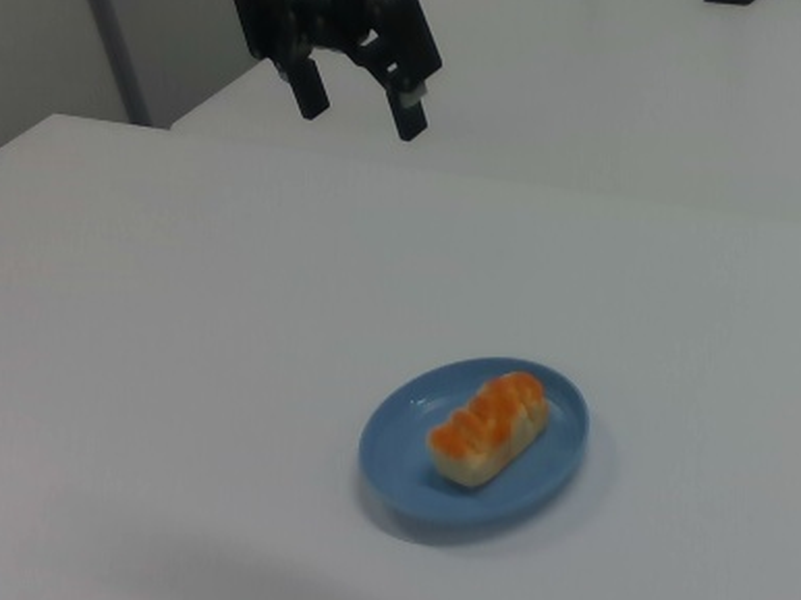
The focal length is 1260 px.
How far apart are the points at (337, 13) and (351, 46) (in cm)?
2.2
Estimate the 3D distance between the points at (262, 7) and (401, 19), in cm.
12.1
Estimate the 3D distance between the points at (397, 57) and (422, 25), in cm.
2.5
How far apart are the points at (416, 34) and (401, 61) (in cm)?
1.9
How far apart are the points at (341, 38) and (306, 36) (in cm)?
4.1
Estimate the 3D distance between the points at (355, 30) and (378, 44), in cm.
1.7
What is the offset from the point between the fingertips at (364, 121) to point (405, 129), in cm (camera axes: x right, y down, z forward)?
3.2, 0.9, -3.8
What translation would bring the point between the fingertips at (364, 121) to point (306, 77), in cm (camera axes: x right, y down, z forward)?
-4.1, -3.0, 0.7
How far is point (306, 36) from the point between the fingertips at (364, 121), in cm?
7.1
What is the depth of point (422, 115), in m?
0.811
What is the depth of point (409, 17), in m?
0.765
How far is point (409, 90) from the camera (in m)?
0.794
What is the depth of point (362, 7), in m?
0.767
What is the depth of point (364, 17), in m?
0.773
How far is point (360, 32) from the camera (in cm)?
78.4
